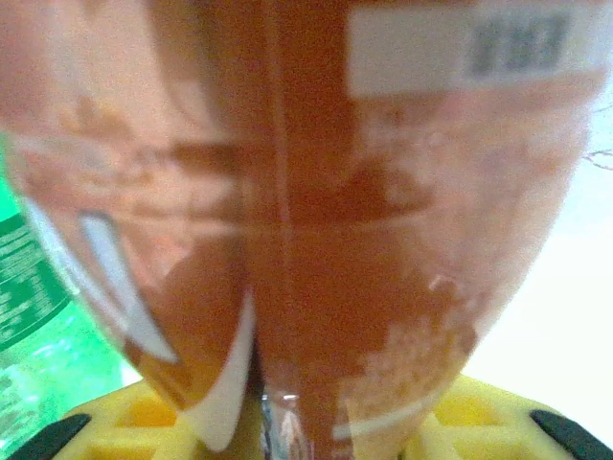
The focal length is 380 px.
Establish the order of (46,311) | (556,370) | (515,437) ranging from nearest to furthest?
(515,437), (46,311), (556,370)

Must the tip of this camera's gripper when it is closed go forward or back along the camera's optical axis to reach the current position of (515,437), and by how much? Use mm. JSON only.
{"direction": "back", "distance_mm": 36}

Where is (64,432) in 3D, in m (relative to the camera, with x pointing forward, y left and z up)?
(0.058, 0.037, -0.031)

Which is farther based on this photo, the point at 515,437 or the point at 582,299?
the point at 582,299

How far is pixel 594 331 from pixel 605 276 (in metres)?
0.020

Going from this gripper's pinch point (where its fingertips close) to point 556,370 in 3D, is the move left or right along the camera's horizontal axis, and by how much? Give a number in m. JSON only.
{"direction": "right", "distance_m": 0.082}

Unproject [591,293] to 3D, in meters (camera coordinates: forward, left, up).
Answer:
(0.108, -0.084, -0.018)

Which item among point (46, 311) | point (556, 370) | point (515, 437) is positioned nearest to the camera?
point (515, 437)

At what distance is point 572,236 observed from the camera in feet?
0.334

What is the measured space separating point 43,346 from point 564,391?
0.540ft

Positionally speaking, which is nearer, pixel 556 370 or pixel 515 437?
pixel 515 437

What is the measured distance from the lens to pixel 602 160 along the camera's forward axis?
92 millimetres

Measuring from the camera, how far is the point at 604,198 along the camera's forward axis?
96mm

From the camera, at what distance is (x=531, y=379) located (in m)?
0.127

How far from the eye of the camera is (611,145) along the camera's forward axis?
0.090m

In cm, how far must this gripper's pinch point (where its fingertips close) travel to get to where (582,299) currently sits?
8.4

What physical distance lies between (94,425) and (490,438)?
0.204 ft

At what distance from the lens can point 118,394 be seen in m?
0.070

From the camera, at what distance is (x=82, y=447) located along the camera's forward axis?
5.5 centimetres

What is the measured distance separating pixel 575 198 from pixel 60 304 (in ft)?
0.468

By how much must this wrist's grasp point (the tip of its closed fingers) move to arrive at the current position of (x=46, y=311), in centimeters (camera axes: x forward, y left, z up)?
(0.8, 7.1, 1.3)

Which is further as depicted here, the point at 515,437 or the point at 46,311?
the point at 46,311

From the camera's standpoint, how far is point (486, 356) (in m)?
0.125

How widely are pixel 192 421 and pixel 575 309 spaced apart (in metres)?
0.112

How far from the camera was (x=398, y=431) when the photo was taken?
61mm

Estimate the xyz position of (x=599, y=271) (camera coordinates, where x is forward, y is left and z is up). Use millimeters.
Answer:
(105, -84, -11)
